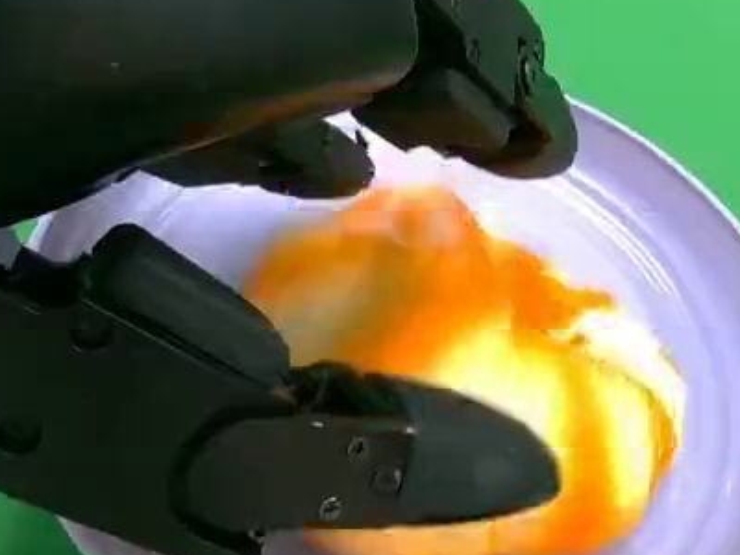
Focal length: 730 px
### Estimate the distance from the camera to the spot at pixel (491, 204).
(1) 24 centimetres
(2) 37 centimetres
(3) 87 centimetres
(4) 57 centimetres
1

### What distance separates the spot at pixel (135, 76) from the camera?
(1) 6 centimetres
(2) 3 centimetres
1

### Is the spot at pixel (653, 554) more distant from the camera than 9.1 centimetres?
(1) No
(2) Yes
2

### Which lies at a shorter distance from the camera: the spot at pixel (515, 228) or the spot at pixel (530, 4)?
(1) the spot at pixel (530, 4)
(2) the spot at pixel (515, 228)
2

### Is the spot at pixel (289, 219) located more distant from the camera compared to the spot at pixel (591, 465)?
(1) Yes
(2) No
1

